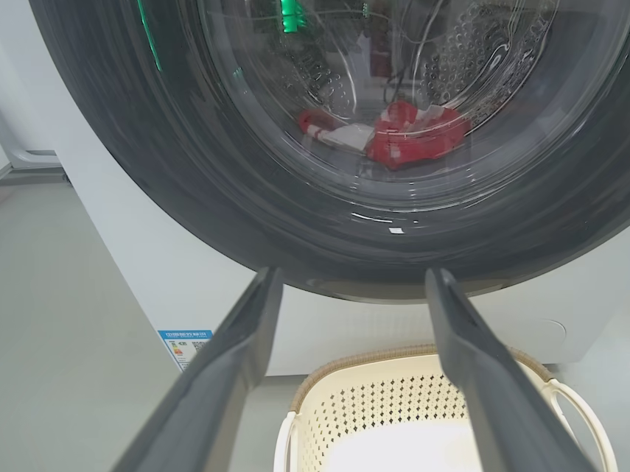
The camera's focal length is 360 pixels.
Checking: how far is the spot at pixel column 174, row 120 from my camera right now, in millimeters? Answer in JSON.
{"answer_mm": 252}
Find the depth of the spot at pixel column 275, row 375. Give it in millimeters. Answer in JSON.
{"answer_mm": 505}
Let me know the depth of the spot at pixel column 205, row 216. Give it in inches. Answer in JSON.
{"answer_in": 11.4}
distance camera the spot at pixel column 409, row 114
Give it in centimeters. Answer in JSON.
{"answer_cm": 33.6}
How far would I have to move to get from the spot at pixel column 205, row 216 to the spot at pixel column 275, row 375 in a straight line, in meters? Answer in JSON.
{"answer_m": 0.299}
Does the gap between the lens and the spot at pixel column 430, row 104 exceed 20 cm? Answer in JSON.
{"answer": true}
